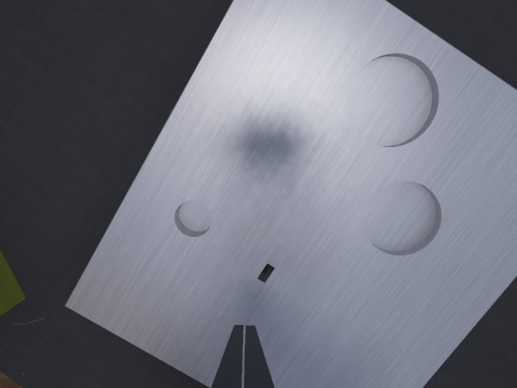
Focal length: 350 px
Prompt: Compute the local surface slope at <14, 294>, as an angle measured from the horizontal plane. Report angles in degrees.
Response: 90°

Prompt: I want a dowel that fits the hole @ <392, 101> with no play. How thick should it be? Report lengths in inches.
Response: 1.6 inches

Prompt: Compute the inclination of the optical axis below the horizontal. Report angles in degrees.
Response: 79°

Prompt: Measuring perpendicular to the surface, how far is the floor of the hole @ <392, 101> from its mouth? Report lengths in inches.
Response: 0.3 inches

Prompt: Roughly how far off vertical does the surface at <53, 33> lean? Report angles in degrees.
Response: 90°

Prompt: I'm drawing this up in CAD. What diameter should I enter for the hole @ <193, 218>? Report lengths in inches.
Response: 0.7 inches

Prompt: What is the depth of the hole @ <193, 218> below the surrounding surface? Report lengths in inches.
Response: 0.3 inches

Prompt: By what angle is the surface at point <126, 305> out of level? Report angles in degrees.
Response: 0°

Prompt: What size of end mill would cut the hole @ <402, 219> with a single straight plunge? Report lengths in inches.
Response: 1.4 inches

